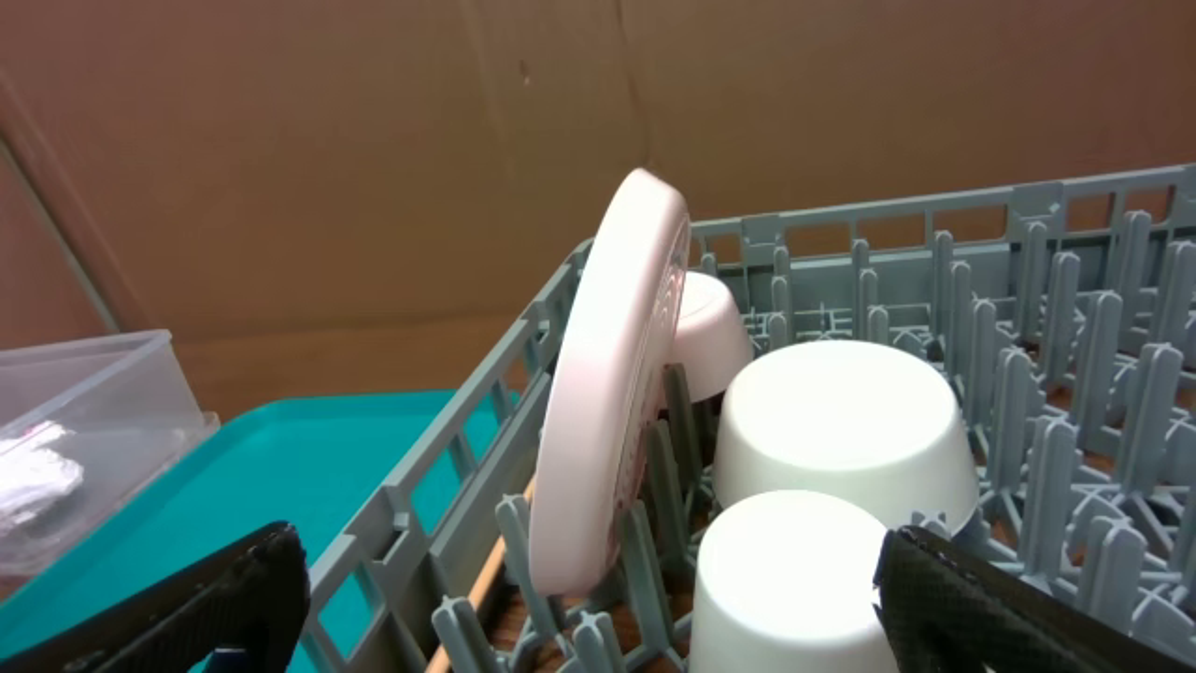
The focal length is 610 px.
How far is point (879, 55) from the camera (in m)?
0.486
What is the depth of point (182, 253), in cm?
80.0
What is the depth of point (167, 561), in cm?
41.4
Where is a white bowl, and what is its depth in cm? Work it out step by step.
Pixel: (841, 427)
Endpoints: (722, 414), (966, 445)
Span in pixels = √((966 − 722)² + (445 − 414)²) = 246 px
Real span ≈ 9.8 cm
Distance from the camera = focal length × real span / span in pixels = 610 × 9.8 / 246 = 24.3 cm
